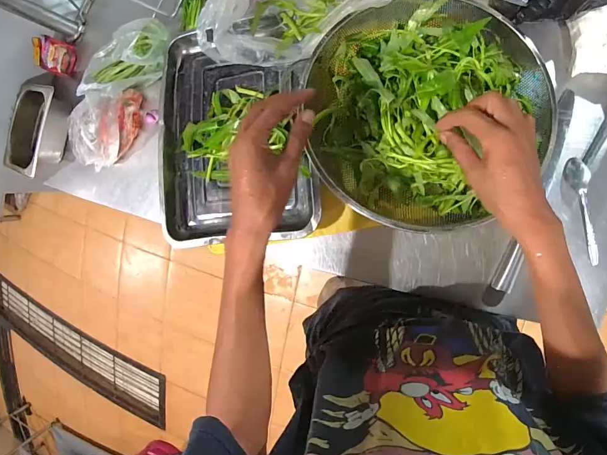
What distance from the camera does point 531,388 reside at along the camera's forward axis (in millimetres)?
331

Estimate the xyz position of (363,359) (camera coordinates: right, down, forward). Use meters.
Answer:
(0.062, 0.144, 0.399)

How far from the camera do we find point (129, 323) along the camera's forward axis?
1.704m

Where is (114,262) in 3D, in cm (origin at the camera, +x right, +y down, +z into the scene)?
(-94.0, 15.6, 171.7)

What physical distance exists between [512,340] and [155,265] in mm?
1519

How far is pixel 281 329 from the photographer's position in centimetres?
150.6

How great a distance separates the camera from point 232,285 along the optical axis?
1.198 ft

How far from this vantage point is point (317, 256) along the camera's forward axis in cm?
160.4

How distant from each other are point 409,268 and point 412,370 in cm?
19.9

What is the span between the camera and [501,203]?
0.987ft

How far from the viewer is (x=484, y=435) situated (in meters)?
0.240

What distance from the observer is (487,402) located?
28.7 centimetres

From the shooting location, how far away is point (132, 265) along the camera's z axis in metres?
1.664

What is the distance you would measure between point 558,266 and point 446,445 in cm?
19.0

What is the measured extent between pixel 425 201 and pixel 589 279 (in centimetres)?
29.7

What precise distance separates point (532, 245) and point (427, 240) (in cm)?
23.1

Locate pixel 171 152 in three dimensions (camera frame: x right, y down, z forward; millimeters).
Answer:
(-212, -117, 577)

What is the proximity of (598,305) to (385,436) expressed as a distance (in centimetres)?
45.0
